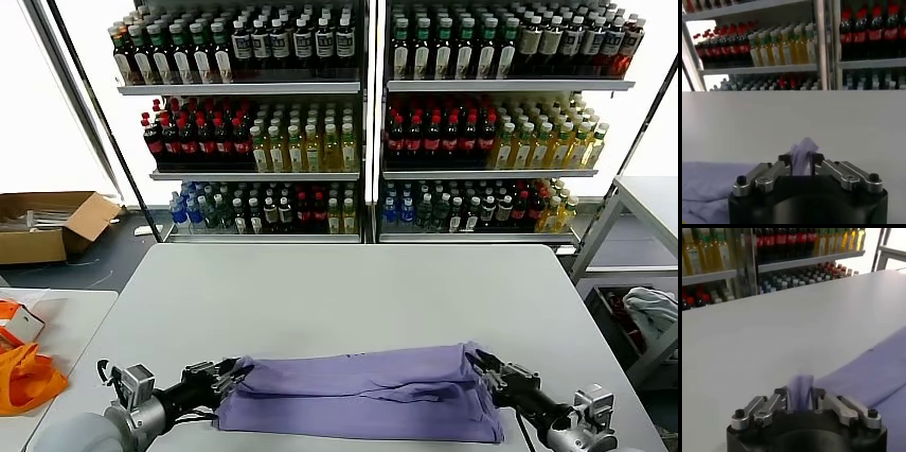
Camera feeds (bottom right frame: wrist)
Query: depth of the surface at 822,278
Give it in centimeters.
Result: 143.6 centimeters
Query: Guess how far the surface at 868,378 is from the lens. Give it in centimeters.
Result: 33.4 centimeters
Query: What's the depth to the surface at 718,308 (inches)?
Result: 20.8 inches
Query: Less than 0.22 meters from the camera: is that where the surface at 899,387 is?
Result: no
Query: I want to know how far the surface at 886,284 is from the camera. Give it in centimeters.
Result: 73.7 centimeters
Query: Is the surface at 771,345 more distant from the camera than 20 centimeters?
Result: yes
